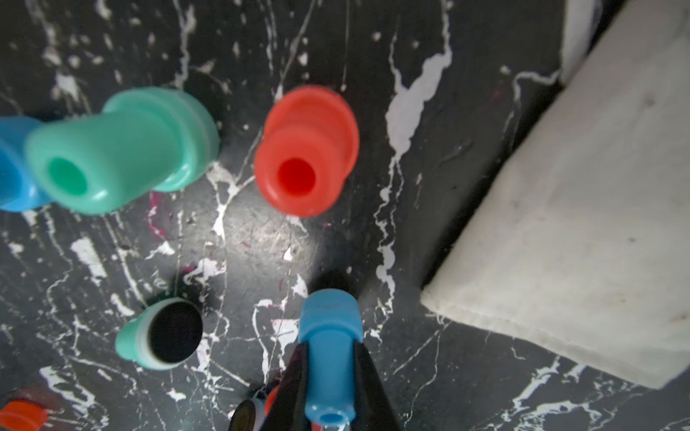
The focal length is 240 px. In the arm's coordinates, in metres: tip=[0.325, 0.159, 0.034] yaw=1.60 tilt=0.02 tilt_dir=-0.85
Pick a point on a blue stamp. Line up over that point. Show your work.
Blue stamp: pixel (330, 317)
Going straight down, the gripper lands at: (336, 355)
Gap right in the image ≈ -0.002 m
Gap up in the image ≈ 0.014 m
Image right, in the arm's axes = (cos(yaw), sin(yaw)) = (cos(1.60), sin(1.60)) = (-0.029, 1.000)
Image up, in the arm's axes = (-sin(yaw), cos(yaw)) = (-1.000, -0.029)
Move = gap right × image right + gap up × image up = -0.002 × (-0.029, 1.000) + 0.014 × (-1.000, -0.029) = (-0.014, -0.002) m
Target = tip + move = (0.325, 0.159) + (-0.014, -0.002) = (0.311, 0.157) m
Length of the move = √((-0.014)² + (-0.002)²) = 0.014 m
Lined up already (within 0.02 m)? 0.014 < 0.02, so yes
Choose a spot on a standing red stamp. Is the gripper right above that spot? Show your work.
Standing red stamp: pixel (306, 149)
Going straight down, the gripper lands at: (336, 355)
Gap right in the image ≈ -0.006 m
Gap up in the image ≈ 0.078 m
Image right, in the arm's axes = (cos(yaw), sin(yaw)) = (cos(1.60), sin(1.60)) = (-0.029, 1.000)
Image up, in the arm's axes = (-sin(yaw), cos(yaw)) = (-1.000, -0.029)
Move = gap right × image right + gap up × image up = -0.006 × (-0.029, 1.000) + 0.078 × (-1.000, -0.029) = (-0.078, -0.008) m
Target = tip + move = (0.325, 0.159) + (-0.078, -0.008) = (0.247, 0.151) m
Length of the move = √((-0.078)² + (-0.008)²) = 0.078 m
Lined up (within 0.02 m)? 0.078 ≥ 0.02, so no
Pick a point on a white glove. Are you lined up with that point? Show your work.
White glove: pixel (560, 223)
Going straight down, the gripper lands at: (336, 355)
Gap right in the image ≈ 0.079 m
Gap up in the image ≈ 0.048 m
Image right, in the arm's axes = (cos(yaw), sin(yaw)) = (cos(1.60), sin(1.60)) = (-0.029, 1.000)
Image up, in the arm's axes = (-sin(yaw), cos(yaw)) = (-1.000, -0.029)
Move = gap right × image right + gap up × image up = 0.079 × (-0.029, 1.000) + 0.048 × (-1.000, -0.029) = (-0.050, 0.078) m
Target = tip + move = (0.325, 0.159) + (-0.050, 0.078) = (0.275, 0.237) m
Length of the move = √((-0.050)² + 0.078²) = 0.093 m
Lined up (within 0.02 m)? 0.093 ≥ 0.02, so no
